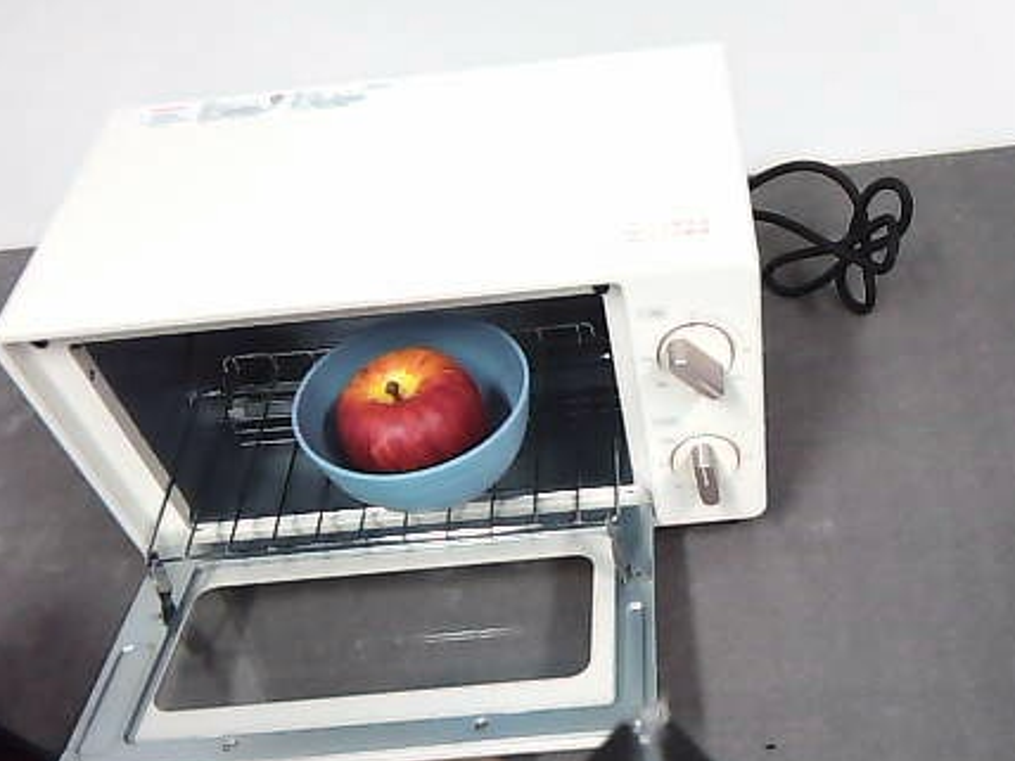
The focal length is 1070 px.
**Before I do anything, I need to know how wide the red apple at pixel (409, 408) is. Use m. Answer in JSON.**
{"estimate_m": 0.075}

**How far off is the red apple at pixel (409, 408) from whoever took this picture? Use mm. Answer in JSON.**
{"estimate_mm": 521}

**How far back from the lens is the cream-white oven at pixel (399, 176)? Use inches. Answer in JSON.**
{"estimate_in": 21.4}

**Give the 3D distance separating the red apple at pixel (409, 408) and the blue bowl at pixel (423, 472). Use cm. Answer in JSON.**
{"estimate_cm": 3.8}

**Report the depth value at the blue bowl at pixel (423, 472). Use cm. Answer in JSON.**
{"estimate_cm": 50.5}

